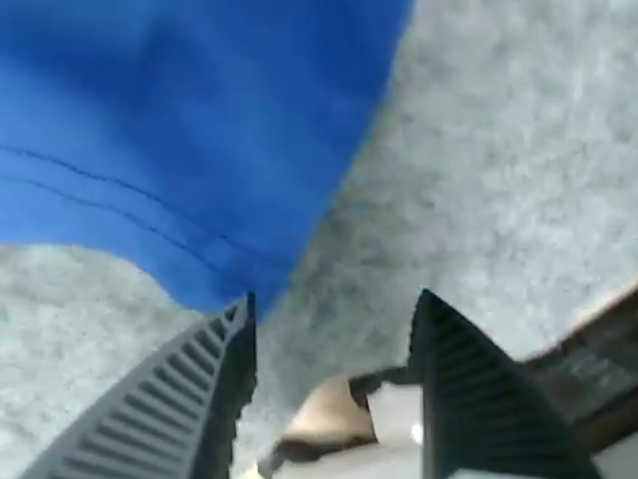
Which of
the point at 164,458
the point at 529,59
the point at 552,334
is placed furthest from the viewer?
the point at 552,334

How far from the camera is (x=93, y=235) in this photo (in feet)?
0.44

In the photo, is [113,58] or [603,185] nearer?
[113,58]

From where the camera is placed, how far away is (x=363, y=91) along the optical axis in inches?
4.83

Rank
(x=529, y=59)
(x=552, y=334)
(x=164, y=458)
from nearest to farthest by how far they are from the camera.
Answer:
(x=164, y=458) → (x=529, y=59) → (x=552, y=334)

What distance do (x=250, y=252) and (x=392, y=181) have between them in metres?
0.04

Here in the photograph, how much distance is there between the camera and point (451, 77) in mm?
122

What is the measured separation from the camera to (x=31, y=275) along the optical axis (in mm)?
147

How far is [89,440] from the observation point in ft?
0.29

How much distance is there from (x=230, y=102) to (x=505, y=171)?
0.218 feet

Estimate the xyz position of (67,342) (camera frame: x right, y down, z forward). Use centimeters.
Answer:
(-6.6, 2.7, 16.2)

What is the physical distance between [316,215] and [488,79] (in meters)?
0.05

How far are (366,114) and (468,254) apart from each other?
0.182 feet

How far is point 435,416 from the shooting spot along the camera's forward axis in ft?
0.31

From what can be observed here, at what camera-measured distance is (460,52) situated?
11.8cm

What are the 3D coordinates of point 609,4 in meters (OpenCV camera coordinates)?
(0.053, -0.043, 0.112)

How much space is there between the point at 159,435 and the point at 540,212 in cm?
10.9

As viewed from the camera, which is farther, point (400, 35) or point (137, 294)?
point (137, 294)

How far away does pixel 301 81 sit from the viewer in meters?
0.12

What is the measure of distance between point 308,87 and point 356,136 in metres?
0.02

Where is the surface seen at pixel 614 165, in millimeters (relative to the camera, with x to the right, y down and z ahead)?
(69, -17, 146)

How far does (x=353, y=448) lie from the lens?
0.20 m

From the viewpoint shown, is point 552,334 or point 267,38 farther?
point 552,334
